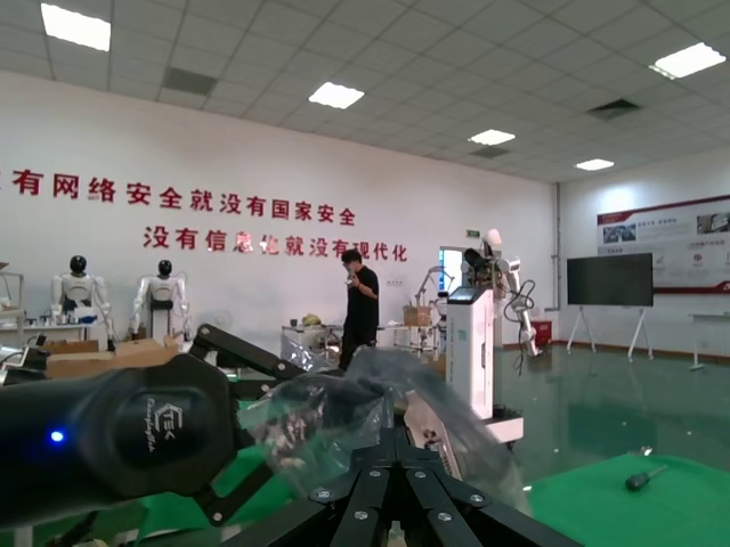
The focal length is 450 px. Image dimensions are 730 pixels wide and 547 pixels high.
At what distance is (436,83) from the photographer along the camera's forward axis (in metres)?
5.01

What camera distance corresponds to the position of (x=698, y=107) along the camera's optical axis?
5.47m

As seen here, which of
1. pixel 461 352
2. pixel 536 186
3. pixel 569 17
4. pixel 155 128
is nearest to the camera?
pixel 461 352

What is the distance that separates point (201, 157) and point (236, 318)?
2.11 m

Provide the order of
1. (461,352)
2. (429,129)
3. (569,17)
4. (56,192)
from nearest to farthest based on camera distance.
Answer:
(461,352)
(569,17)
(56,192)
(429,129)

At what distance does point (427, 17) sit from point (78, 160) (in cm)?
408.2

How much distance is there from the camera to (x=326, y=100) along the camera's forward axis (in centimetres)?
542.0

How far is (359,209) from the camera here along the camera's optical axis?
6.73 metres

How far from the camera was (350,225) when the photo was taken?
21.787 feet

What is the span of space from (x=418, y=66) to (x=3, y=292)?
4431mm

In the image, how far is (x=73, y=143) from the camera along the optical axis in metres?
5.00

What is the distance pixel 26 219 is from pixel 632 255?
25.552 feet

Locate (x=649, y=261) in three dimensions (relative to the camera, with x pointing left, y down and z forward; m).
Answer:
(-4.052, -0.213, 6.365)

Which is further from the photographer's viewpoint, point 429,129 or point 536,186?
point 536,186

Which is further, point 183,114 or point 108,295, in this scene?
point 183,114

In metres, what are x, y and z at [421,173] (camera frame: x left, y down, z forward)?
(-0.879, -1.673, 7.289)

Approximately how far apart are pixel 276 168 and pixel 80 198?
7.827ft

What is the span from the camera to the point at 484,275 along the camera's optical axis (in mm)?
3284

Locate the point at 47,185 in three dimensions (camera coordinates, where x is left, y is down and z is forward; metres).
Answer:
(3.514, -1.002, 4.851)

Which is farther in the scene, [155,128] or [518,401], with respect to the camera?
[155,128]

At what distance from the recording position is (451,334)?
3.21 m

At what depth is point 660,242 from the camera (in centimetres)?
680.5

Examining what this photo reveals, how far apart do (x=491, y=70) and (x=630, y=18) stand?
1.30 metres
